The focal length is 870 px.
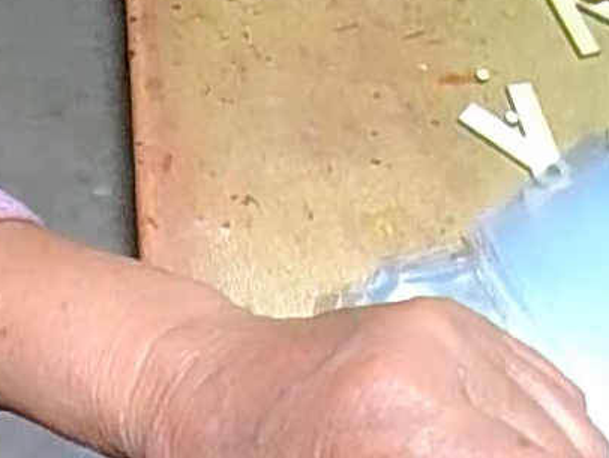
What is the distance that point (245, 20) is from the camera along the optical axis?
34.1cm

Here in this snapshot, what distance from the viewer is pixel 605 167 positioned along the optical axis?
31.6 cm

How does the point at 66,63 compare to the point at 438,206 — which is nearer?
the point at 438,206

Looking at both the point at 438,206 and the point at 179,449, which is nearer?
the point at 179,449

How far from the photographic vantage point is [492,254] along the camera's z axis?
290mm

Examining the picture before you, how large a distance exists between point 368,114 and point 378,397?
169 mm

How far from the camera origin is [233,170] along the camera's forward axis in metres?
0.310

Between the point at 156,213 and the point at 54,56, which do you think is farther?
the point at 54,56

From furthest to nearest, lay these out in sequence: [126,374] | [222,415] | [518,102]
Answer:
[518,102] → [126,374] → [222,415]

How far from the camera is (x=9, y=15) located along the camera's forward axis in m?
1.115

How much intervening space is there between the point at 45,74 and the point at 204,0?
84.3 cm

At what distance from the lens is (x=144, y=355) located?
22.9cm

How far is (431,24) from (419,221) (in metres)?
0.088

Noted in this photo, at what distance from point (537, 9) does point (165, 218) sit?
177 millimetres

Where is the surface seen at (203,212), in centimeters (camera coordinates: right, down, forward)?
(-3.5, -0.6, 30.1)

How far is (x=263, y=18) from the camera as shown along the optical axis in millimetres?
342

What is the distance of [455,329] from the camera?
0.199 meters

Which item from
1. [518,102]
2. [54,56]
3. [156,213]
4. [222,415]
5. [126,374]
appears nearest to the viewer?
[222,415]

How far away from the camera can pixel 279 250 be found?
30.0 cm

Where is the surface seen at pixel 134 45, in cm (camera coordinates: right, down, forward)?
(-6.5, -6.9, 32.8)

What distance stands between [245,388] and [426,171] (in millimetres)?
142

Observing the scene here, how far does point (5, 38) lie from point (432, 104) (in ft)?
3.004

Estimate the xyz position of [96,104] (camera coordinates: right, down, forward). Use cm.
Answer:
(-26.8, -16.1, 111.9)
